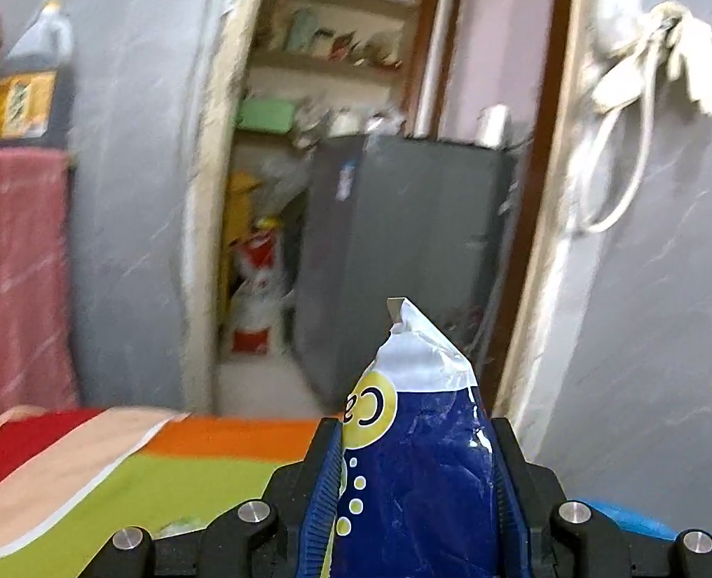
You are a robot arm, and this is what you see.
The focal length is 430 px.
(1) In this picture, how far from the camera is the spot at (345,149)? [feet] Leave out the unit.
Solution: 3.9
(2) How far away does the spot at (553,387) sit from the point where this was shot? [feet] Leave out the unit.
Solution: 3.2
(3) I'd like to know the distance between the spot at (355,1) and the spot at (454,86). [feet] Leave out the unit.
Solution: 2.2
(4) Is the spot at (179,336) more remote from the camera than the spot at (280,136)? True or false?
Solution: false
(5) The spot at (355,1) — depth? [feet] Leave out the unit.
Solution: 5.7
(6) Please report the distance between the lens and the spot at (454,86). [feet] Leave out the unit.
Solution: 5.5
